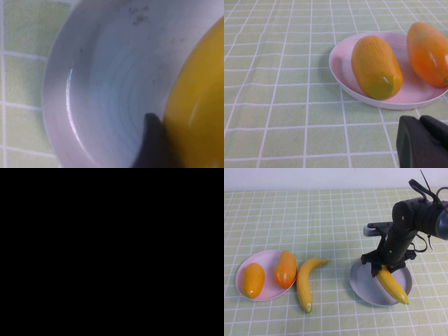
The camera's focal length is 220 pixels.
The camera sees the spot at pixel (159, 132) at a depth of 9.6cm.
The distance between the lens and the spot at pixel (123, 37) is 14.9cm.
The spot at pixel (76, 112) is at a depth of 16.7cm.
The spot at pixel (118, 73) has a depth from the camera of 15.6cm.
Relative to the camera, the spot at pixel (45, 42) sits at a depth of 15.3cm.
